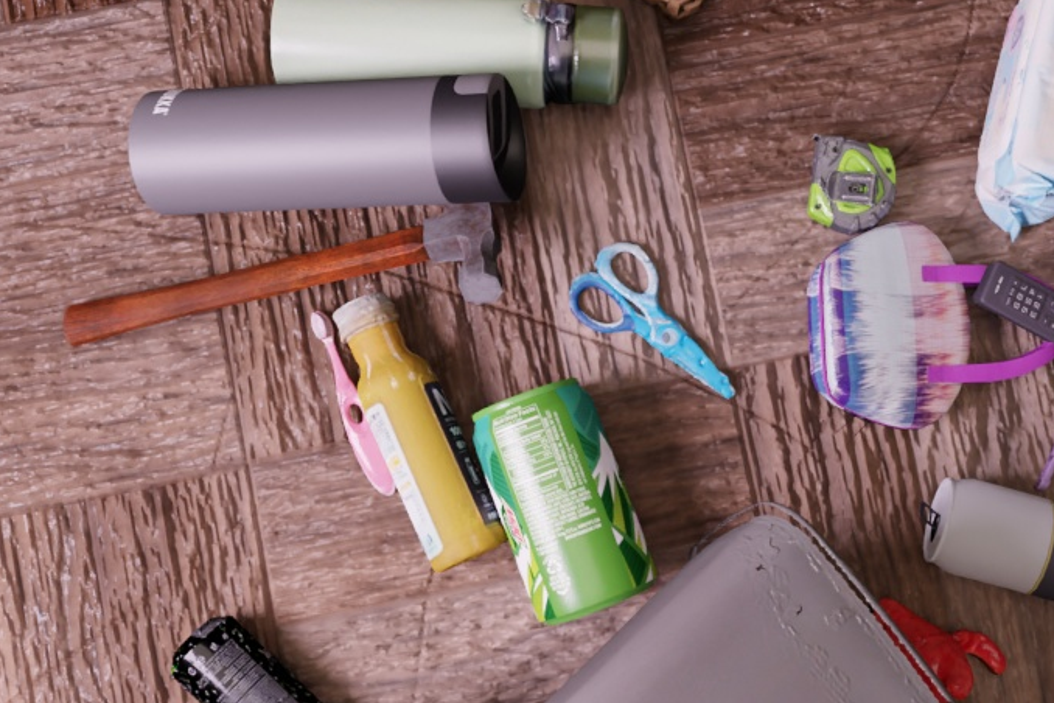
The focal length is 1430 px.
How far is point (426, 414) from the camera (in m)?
0.917
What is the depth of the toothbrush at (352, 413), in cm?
96.4
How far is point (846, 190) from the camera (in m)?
0.954
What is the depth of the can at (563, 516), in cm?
92.7
